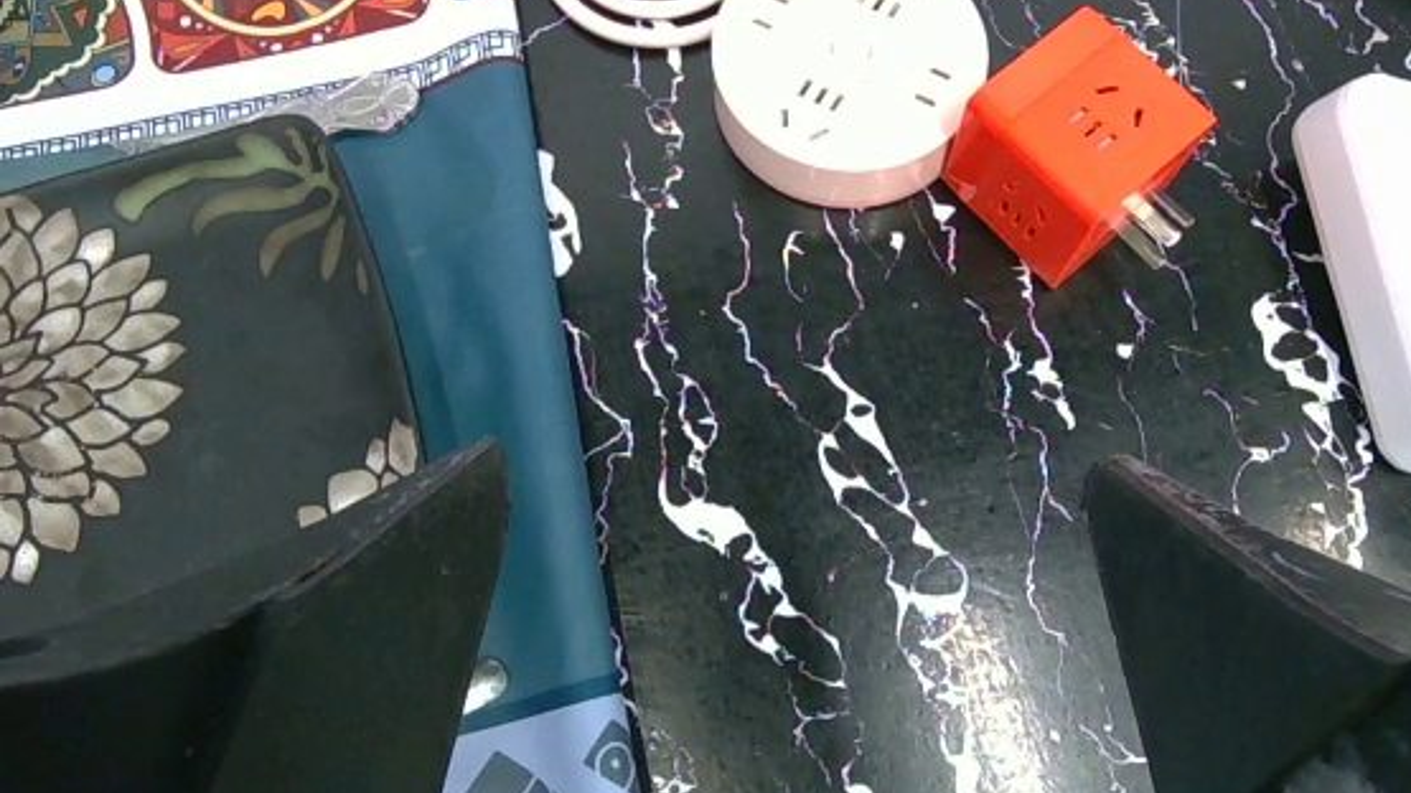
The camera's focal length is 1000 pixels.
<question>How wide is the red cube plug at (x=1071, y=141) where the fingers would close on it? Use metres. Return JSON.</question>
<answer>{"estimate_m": 0.082}</answer>
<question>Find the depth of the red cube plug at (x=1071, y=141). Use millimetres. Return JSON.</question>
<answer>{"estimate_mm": 312}</answer>
